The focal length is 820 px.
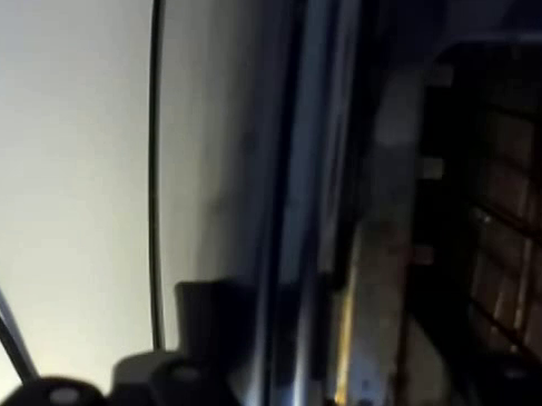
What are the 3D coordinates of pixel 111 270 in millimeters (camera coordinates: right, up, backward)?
(-68, -29, -341)

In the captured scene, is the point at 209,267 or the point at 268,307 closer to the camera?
the point at 268,307

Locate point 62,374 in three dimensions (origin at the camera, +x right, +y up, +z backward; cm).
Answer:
(-9.1, -7.5, -34.4)

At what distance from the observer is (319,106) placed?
138mm

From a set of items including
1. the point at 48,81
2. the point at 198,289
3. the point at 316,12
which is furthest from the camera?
the point at 48,81

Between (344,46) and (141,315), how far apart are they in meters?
0.231

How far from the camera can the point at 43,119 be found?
0.326m

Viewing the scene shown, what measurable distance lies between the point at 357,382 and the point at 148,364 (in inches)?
1.68

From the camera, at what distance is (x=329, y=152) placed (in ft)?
0.459

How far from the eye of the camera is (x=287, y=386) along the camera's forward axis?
14.6 cm

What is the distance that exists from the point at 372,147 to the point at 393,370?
0.042 meters

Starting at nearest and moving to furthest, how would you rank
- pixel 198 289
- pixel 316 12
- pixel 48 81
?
pixel 316 12
pixel 198 289
pixel 48 81

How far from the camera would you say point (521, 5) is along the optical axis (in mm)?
144

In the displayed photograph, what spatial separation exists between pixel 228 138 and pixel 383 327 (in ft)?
0.152

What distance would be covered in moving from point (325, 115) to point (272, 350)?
4.2 cm

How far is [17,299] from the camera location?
1.103 feet

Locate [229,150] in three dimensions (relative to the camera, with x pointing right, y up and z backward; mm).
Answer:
(-8, 10, -159)

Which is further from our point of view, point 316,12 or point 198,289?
point 198,289

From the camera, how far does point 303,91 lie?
0.138 m

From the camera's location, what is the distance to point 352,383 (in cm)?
15.2

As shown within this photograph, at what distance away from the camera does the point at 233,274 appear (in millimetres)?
156

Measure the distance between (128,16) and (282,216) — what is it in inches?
8.12

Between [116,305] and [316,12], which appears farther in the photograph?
[116,305]
